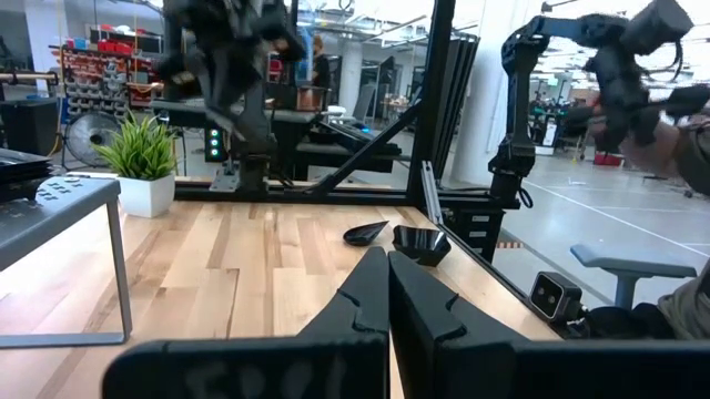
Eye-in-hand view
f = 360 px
farther of the surface at (x=418, y=211) and the surface at (x=120, y=170) - the surface at (x=418, y=211)
estimated depth of the surface at (x=184, y=256) - 504 mm
the surface at (x=120, y=170) → the surface at (x=140, y=214) length - 80 mm
